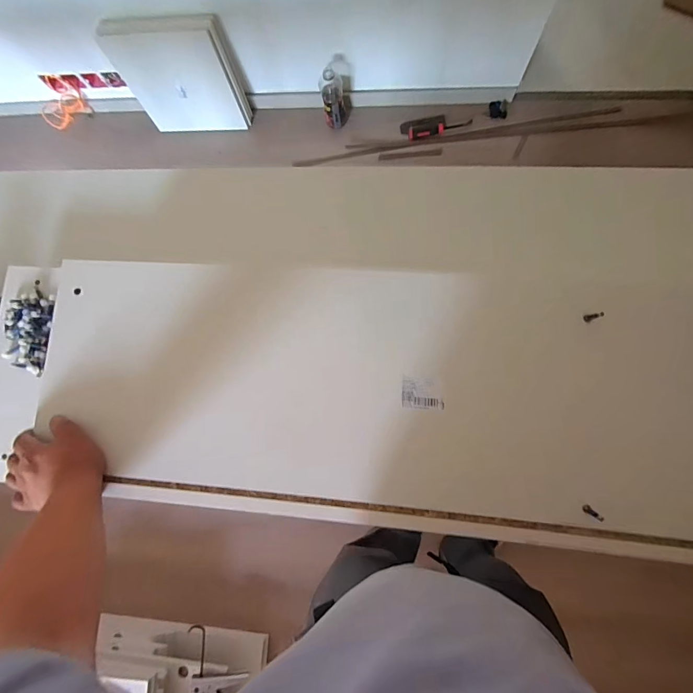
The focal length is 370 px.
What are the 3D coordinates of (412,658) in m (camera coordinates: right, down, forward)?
(0.050, 0.235, 0.280)

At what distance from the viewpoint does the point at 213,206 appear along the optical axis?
72.8cm

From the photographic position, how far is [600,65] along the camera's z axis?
1.806 meters

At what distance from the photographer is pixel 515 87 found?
59.76 inches

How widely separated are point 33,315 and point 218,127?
1.382 metres

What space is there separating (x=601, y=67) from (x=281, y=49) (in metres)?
1.541

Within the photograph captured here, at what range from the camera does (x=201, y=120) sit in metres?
1.651

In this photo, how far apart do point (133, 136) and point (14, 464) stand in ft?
6.213

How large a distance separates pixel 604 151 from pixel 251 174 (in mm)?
2068

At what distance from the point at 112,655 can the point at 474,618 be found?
1485mm

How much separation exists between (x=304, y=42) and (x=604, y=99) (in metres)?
1.423

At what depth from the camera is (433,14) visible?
1386 millimetres

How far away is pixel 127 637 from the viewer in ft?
4.268

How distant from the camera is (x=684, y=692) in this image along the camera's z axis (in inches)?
31.17

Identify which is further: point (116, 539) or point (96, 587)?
point (116, 539)

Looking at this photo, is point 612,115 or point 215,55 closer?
point 215,55

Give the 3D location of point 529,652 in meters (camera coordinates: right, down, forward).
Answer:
(0.156, 0.260, 0.315)

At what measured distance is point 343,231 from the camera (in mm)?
834

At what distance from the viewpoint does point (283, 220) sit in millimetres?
797

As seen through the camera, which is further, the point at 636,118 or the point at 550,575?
the point at 636,118

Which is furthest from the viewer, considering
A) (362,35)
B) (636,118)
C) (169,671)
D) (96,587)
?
(636,118)

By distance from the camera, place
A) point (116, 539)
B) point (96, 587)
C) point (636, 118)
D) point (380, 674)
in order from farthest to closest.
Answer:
point (636, 118), point (116, 539), point (96, 587), point (380, 674)

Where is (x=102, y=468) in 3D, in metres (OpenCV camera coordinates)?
(-0.344, 0.171, 0.523)
